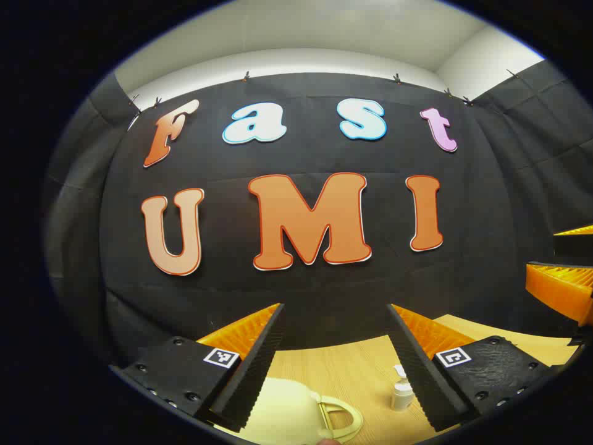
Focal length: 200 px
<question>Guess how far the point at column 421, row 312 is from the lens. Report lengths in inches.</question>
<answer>18.6 in</answer>
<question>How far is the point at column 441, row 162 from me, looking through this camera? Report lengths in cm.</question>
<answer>48.3 cm</answer>
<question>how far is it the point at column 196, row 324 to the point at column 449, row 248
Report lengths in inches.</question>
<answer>34.8 in</answer>
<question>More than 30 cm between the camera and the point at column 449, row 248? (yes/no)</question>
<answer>yes</answer>
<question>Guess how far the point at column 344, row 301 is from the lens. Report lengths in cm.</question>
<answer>50.4 cm</answer>
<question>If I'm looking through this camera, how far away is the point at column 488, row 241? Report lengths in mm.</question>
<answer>410 mm</answer>
